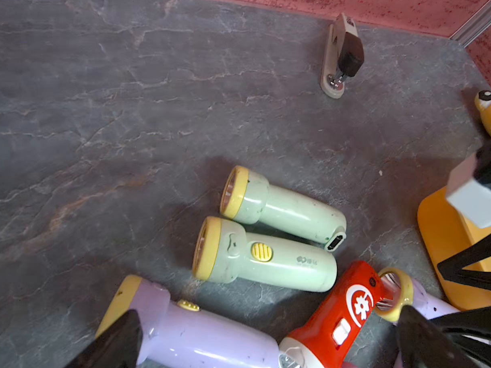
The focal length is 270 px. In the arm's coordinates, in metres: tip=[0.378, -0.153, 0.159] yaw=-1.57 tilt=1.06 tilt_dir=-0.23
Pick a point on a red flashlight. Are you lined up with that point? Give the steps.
Red flashlight: at (316, 346)
Going straight down, the gripper lands at: (209, 332)
Error right in the image ≈ 0.078 m
Error up in the image ≈ -0.009 m
Image right, in the arm's axes = (cos(yaw), sin(yaw)) = (cos(-1.57), sin(-1.57)) = (0.001, -1.000)
Image up, in the arm's axes = (-sin(yaw), cos(yaw)) = (1.000, 0.001)
Move = error right · image right + error up · image up = 0.078 · (0.001, -1.000) + (-0.009) · (1.000, 0.001) = (-0.009, -0.078) m
Goal = tip + move = (0.378, -0.153) + (-0.009, -0.078) = (0.369, -0.231) m
Distance to move = √((-0.009)² + (-0.078)²) = 0.079 m
Lined up (within 0.02 m)? 0.079 ≥ 0.02, so no
